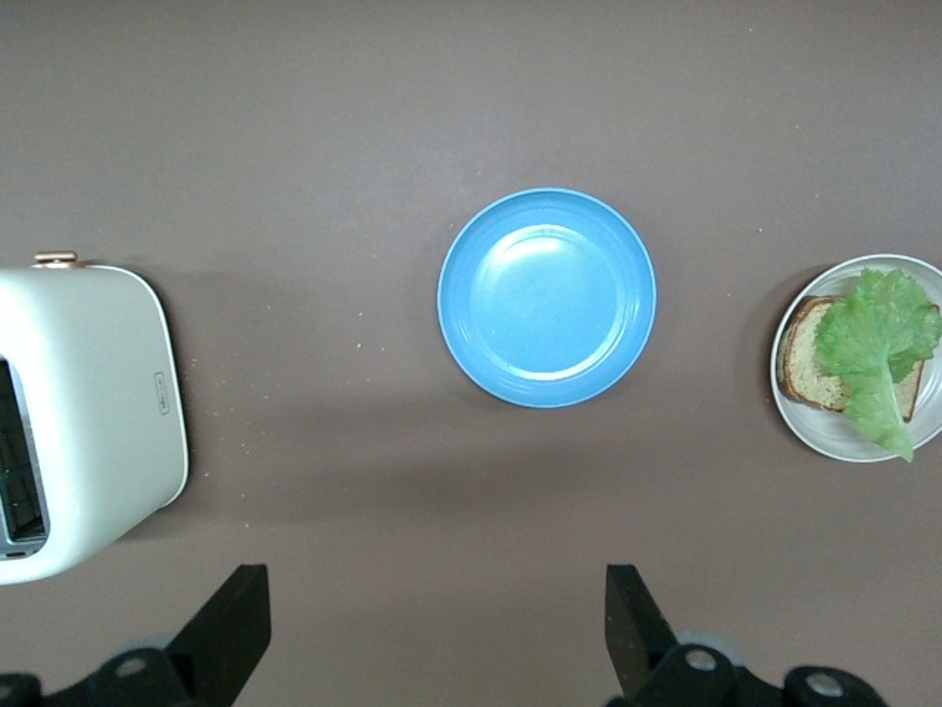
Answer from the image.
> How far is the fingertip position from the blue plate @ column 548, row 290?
40 centimeters
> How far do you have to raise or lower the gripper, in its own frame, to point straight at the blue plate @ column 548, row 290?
up by 9 centimeters
